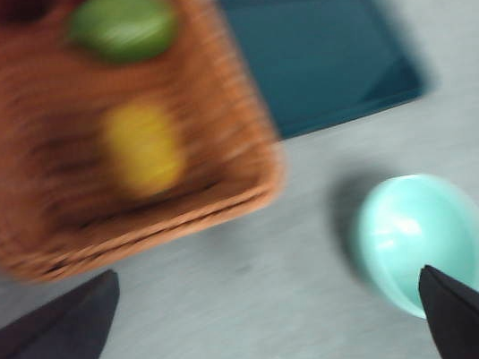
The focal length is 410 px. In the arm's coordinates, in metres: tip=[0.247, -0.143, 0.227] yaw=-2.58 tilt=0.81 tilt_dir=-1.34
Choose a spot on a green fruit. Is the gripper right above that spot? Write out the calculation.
Green fruit: at (127, 24)
Going straight down, the gripper lands at: (183, 324)
Gap right in the image ≈ -0.067 m
Gap up in the image ≈ 0.205 m
Image right, in the arm's axes = (cos(yaw), sin(yaw)) = (cos(-2.58), sin(-2.58)) = (-0.846, -0.533)
Image up, in the arm's axes = (-sin(yaw), cos(yaw)) = (0.533, -0.846)
Move = gap right * image right + gap up * image up = -0.067 * (-0.846, -0.533) + 0.205 * (0.533, -0.846) = (0.166, -0.138) m
Target = tip + move = (0.247, -0.143) + (0.166, -0.138) = (0.413, -0.281) m
Distance to move = sqrt(0.166^2 + (-0.138)^2) = 0.216 m
Lined up (within 0.02 m)? 0.216 >= 0.02, so no
